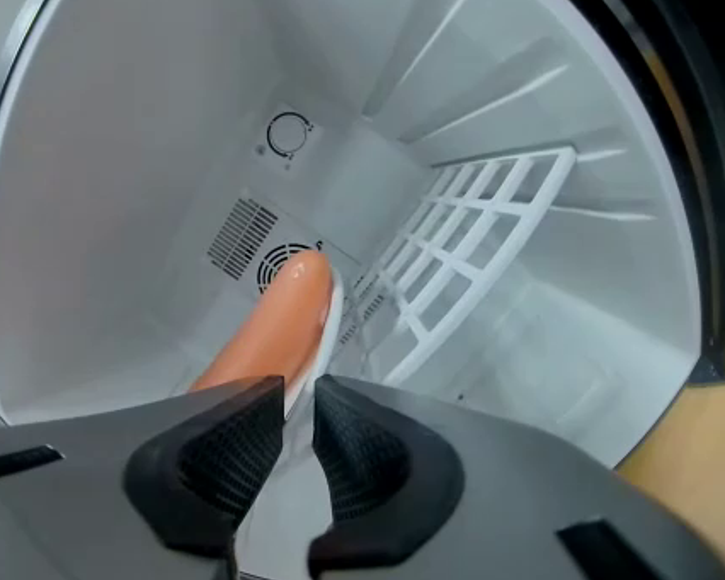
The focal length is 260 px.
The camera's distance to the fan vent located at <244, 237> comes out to 9.8 inches.
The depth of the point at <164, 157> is 5.1 inches.
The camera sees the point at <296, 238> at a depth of 10.0 inches.
